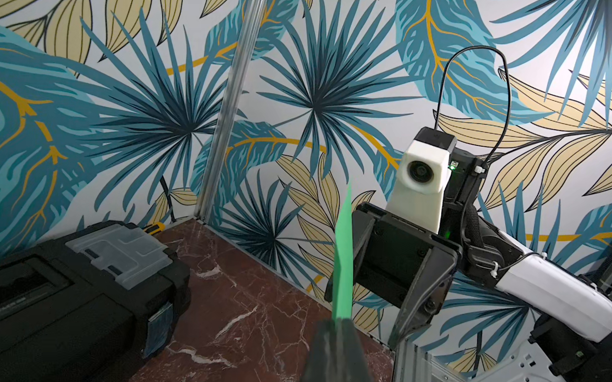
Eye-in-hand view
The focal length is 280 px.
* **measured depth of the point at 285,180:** 85 centimetres.
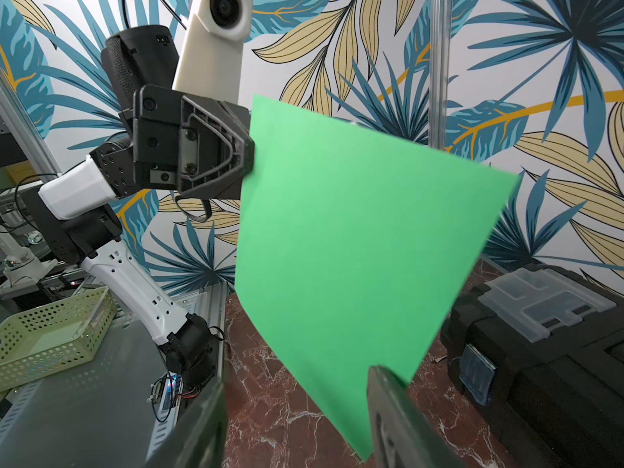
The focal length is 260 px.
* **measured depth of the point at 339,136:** 10 centimetres.
